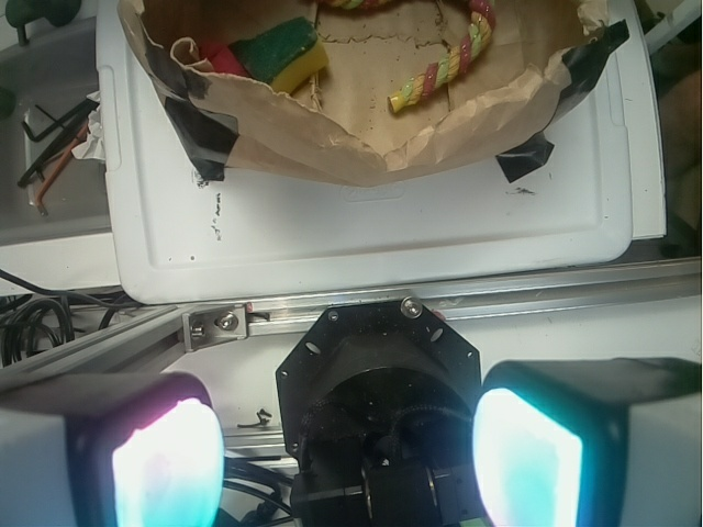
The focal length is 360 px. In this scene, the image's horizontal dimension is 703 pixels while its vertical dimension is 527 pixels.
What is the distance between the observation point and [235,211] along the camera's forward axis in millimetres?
284

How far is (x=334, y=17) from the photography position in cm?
26.4

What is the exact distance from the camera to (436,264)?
0.28 metres

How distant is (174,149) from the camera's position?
284mm

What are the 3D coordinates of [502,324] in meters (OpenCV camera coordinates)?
(0.139, 0.046, 0.295)

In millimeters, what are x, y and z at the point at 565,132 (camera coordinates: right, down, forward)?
(184, -109, 276)

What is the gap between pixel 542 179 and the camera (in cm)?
27.6

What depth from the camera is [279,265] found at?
283 mm

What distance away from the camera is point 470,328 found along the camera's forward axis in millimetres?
295

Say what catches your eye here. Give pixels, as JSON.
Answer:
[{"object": "white plastic tray", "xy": [363, 235]}, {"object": "aluminium rail", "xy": [439, 309]}]

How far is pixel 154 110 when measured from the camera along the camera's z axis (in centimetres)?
28.4
